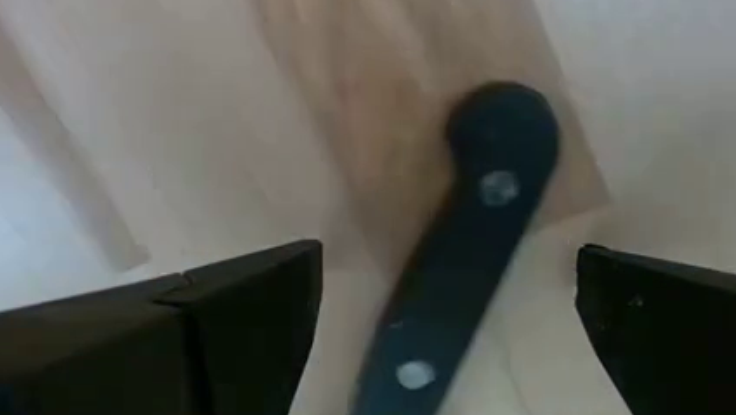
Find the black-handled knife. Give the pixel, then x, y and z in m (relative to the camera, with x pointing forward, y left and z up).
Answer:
(445,289), at (0.106, -0.015, -0.015)

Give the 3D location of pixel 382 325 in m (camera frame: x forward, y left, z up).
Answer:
(0.112, -0.003, -0.023)

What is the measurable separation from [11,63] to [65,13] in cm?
1.5

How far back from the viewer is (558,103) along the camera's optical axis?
0.10m

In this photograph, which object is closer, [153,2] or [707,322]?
[707,322]

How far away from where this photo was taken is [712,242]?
0.329 ft

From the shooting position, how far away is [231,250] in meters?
0.12

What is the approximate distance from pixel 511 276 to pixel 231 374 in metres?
0.06

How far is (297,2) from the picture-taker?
0.318ft

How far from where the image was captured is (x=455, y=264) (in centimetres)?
10.4

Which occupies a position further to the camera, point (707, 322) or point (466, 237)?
point (466, 237)

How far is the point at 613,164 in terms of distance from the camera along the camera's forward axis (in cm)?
9.8

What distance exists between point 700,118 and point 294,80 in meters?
0.07

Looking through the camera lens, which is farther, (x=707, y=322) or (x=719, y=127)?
(x=719, y=127)

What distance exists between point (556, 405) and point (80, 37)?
0.385 ft

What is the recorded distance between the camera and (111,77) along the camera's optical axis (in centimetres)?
10.6

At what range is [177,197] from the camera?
11.3cm

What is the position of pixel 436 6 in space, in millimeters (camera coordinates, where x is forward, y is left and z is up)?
(94, -12, 35)
